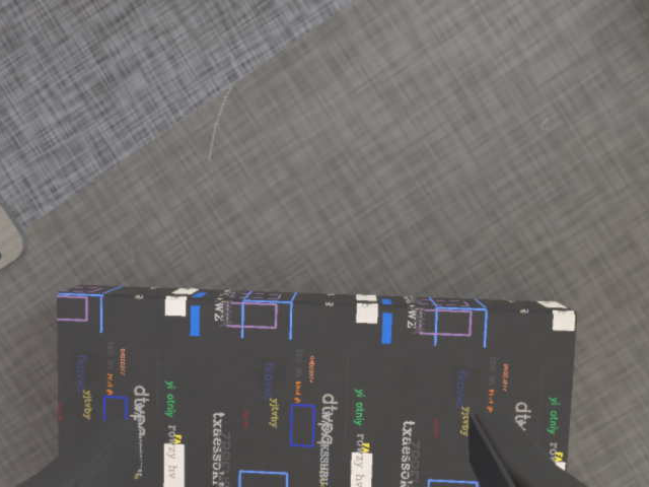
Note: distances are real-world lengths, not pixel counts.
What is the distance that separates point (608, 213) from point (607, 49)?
58 millimetres

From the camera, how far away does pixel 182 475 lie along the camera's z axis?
19.9 centimetres

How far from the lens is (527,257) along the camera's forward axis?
205 millimetres

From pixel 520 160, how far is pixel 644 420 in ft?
0.35

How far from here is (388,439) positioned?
194 mm

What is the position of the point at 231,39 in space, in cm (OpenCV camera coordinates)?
(-3.4, -7.4, 20.3)

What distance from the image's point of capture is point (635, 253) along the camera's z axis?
203 mm

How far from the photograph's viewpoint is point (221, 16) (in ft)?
0.67

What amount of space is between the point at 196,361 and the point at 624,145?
0.557 feet

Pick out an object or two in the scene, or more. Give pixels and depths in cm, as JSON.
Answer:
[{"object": "book", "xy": [309, 383], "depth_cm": 19.4}]

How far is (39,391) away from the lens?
0.22m

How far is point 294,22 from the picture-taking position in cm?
20.2

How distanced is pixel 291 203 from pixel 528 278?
9.1 cm

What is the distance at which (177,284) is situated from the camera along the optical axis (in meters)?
0.21

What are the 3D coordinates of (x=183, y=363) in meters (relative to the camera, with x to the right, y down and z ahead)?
(-0.049, 0.042, 0.195)
